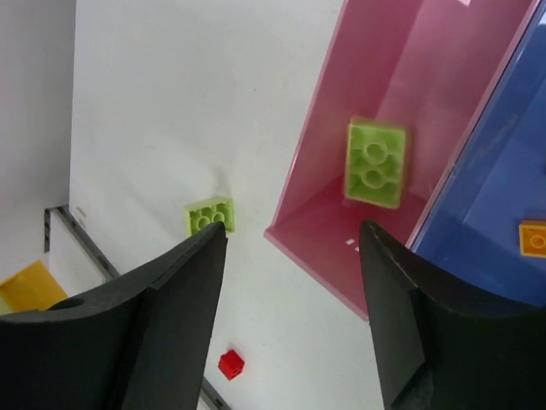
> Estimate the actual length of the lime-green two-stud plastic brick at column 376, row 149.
about 4.6 centimeters
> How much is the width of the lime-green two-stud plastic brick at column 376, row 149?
about 3.2 centimeters
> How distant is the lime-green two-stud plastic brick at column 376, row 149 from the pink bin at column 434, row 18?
about 7.8 centimeters
